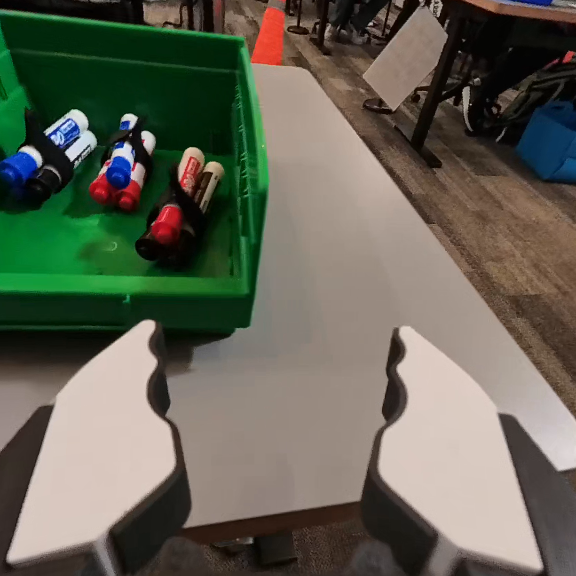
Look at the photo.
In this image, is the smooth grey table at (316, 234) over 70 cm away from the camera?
No
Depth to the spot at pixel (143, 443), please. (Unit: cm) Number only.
7.4
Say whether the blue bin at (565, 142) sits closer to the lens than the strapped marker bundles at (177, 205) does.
No
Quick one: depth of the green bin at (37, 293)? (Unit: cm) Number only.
18.1
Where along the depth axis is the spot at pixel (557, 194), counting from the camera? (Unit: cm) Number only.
225.4
